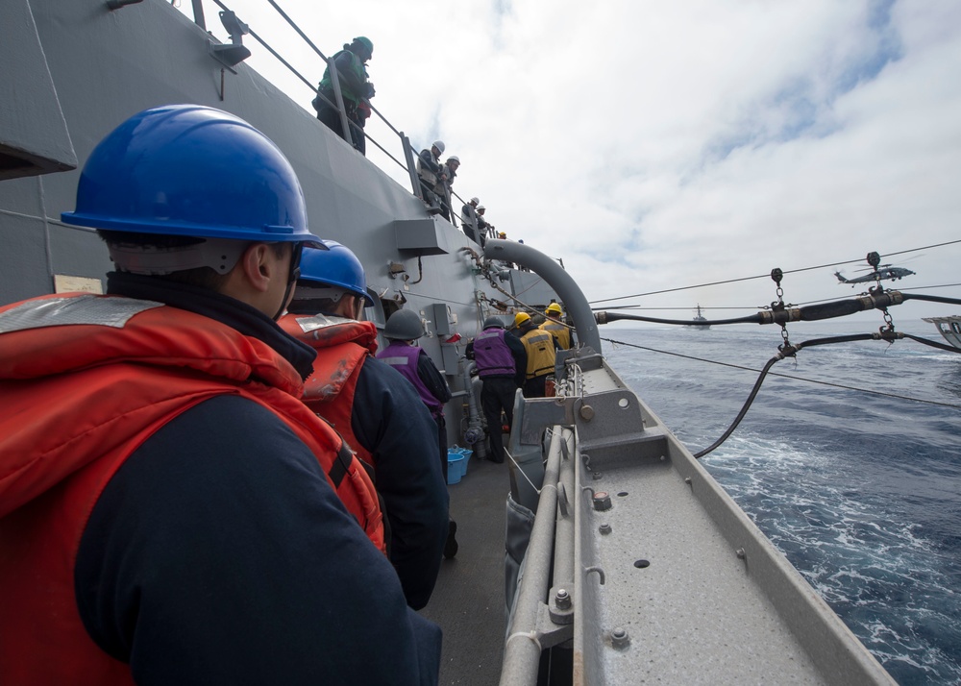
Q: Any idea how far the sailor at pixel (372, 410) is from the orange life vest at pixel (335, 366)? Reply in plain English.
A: ~0.14 m
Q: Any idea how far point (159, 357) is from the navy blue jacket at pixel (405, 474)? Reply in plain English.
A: ~0.78 m
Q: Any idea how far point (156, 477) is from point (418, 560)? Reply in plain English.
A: ~0.91 m
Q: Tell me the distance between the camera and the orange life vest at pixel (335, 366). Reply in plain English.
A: It's roughly 1.33 m from the lens.
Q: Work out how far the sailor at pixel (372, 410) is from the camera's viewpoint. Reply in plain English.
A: Looks like 1.36 m.
